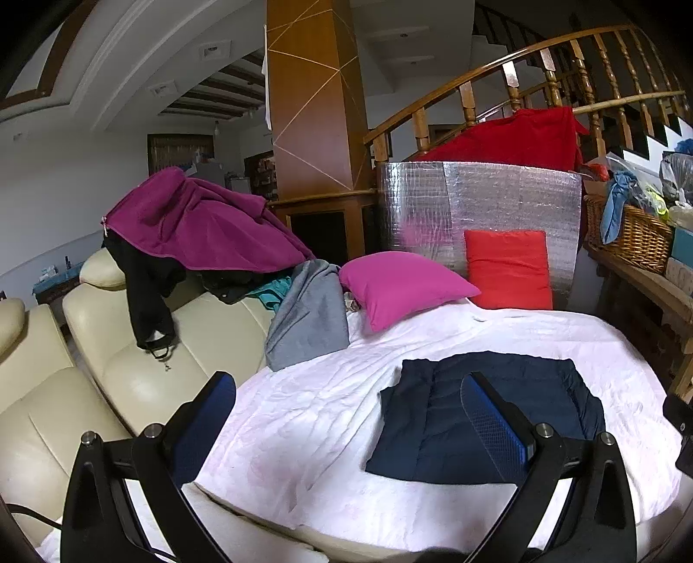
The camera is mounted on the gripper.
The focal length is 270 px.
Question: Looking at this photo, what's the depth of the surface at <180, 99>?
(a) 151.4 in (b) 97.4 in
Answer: (b) 97.4 in

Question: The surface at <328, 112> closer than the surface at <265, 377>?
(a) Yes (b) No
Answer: (b) No

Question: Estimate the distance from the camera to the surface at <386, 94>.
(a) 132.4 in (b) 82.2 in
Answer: (a) 132.4 in

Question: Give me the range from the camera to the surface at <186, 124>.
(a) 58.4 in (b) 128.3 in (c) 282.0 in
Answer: (b) 128.3 in

